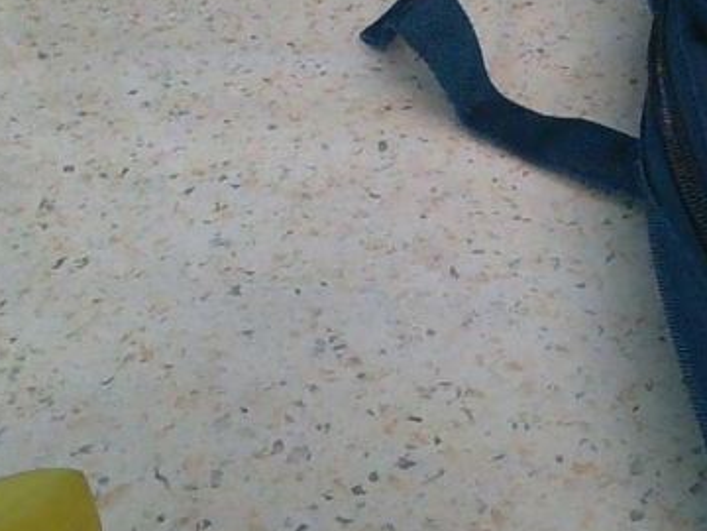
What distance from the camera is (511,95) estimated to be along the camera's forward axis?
0.26m

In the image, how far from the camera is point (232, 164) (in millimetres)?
250

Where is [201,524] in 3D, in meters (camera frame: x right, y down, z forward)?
(-0.033, 0.056, 0.175)

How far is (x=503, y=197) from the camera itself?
23.0 centimetres

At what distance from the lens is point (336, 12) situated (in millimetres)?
303

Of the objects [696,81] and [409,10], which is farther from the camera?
[409,10]

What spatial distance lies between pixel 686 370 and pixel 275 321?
105 millimetres

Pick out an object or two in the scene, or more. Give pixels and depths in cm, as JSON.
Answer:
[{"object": "loose strap", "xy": [480, 87], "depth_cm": 25.5}]

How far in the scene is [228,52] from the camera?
28.9cm

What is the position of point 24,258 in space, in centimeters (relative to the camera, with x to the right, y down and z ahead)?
(-9.2, -0.2, 23.1)

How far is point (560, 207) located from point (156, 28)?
6.86 inches

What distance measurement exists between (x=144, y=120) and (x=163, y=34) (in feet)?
0.17

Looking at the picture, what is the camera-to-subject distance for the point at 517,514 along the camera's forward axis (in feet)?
0.55

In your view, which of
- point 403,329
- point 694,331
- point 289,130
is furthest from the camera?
point 289,130

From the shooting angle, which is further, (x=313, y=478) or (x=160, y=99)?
(x=160, y=99)

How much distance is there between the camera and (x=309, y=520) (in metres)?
0.17

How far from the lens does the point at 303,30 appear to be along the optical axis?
0.30 metres

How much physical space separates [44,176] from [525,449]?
171mm
